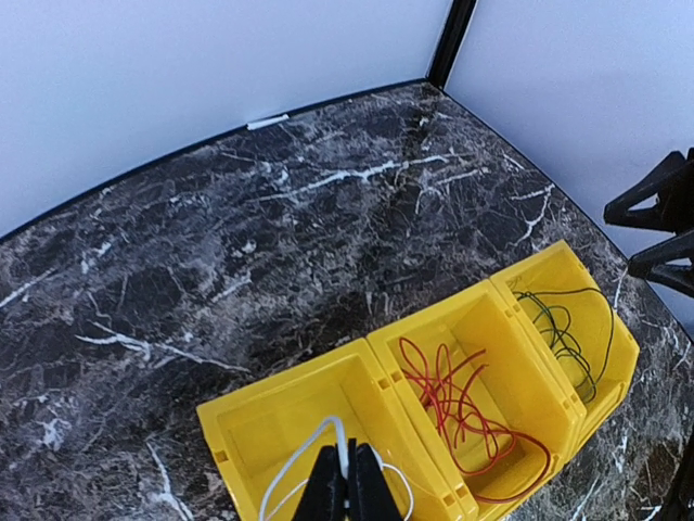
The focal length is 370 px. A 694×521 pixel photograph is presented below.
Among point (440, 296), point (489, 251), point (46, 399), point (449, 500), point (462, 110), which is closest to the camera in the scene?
point (449, 500)

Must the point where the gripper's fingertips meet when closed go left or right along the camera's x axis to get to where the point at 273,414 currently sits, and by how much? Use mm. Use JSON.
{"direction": "left", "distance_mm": 54}

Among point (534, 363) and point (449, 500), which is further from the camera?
point (534, 363)

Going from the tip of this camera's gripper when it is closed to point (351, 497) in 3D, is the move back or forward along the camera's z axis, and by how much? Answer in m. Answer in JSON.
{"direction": "back", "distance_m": 0.023}

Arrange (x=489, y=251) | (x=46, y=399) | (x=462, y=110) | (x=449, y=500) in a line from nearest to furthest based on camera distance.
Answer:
(x=449, y=500)
(x=46, y=399)
(x=489, y=251)
(x=462, y=110)

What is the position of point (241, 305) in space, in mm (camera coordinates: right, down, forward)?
(-88, 40, 329)

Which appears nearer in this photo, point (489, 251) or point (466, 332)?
point (466, 332)

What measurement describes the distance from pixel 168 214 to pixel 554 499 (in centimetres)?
48.8

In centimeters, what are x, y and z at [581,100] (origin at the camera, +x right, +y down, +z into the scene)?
(39.3, -26.0, 47.3)

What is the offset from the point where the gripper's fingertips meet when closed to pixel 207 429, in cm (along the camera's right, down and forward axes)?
(-7.9, 4.5, 10.3)

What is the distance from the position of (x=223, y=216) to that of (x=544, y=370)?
337 mm

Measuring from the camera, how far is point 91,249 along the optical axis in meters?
0.334

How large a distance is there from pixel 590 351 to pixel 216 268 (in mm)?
391

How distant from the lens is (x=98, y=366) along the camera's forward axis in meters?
0.273

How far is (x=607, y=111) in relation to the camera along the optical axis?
444 millimetres

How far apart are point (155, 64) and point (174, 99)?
0.056 meters

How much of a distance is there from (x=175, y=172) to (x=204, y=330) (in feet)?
0.682

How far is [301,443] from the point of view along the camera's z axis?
0.878 feet

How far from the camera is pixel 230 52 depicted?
0.394 m

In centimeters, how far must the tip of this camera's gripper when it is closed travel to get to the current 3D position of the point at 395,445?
15.4

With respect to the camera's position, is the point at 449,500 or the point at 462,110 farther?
the point at 462,110

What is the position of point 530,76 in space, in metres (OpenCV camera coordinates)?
(0.333, -0.319, 0.529)

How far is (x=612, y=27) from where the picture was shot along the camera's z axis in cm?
36.7

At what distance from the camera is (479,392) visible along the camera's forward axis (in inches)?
12.18

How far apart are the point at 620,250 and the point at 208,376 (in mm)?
644

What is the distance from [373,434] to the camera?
10.12 inches

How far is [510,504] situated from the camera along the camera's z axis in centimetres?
22.5
